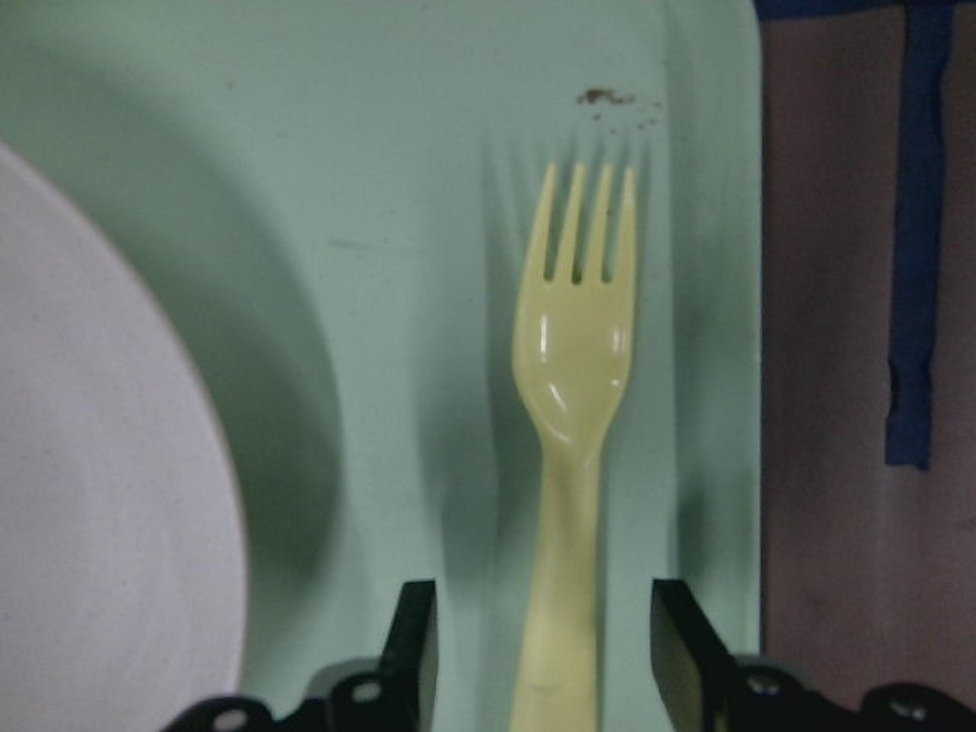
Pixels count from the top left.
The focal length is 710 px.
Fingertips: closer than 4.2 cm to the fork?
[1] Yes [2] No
[2]

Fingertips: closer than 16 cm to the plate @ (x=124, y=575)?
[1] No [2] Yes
[2]

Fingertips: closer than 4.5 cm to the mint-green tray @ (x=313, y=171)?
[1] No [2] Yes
[1]

